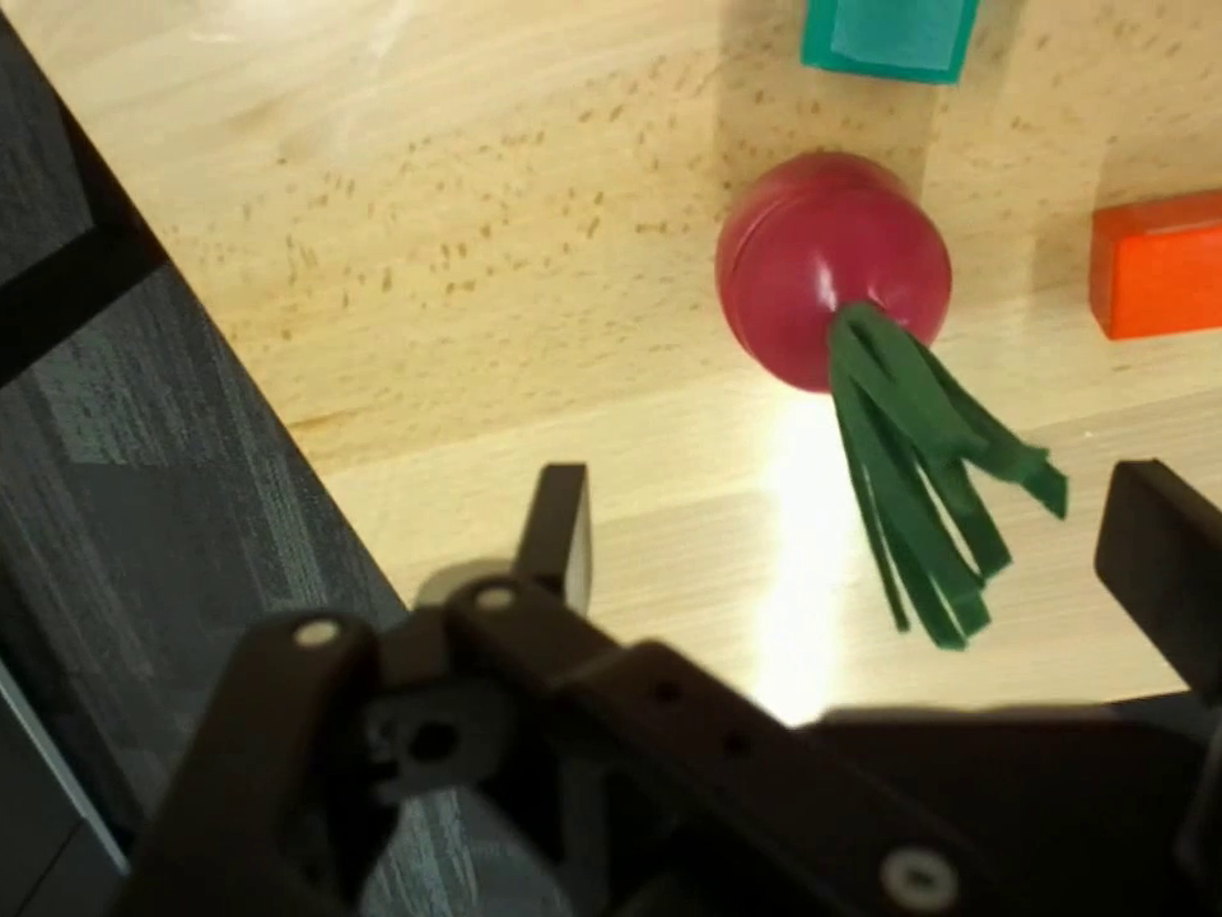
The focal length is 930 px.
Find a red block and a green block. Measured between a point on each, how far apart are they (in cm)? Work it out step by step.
Red block: pixel (1183, 250), depth ~ 21.8 cm
Green block: pixel (894, 40), depth ~ 19.0 cm
Offset across the image ~ 8.2 cm
Depth offset = 21.8 - 19.0 = 2.8 cm
Total distance = sqrt(offset across the image**2 + depth offset**2) = sqrt(8.2**2 + 2.8**2) = 8.7 cm
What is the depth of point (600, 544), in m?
0.309
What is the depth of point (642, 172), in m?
0.236
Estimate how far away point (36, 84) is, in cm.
113.0
